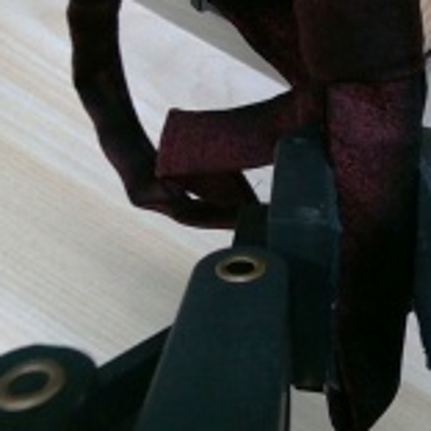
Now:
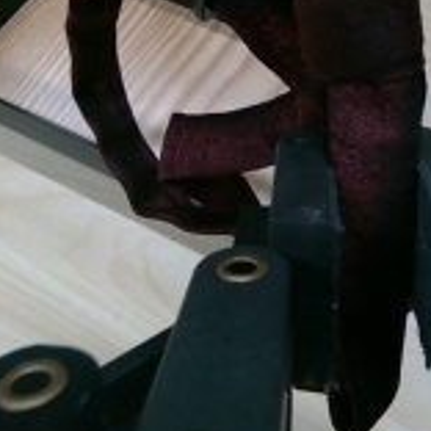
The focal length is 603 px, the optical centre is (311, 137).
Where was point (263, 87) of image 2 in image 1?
out of view
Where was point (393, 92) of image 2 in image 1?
on the gripper
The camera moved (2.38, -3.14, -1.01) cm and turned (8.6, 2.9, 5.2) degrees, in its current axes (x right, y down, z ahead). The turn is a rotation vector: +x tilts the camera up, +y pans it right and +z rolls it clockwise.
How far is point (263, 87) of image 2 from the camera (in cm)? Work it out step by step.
In image 1: out of view, so can't triangulate
Depth ≈ 29.1 cm
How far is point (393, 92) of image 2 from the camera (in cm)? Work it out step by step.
In image 1: it moves with the camera, so can't triangulate
Depth ≈ 7.8 cm
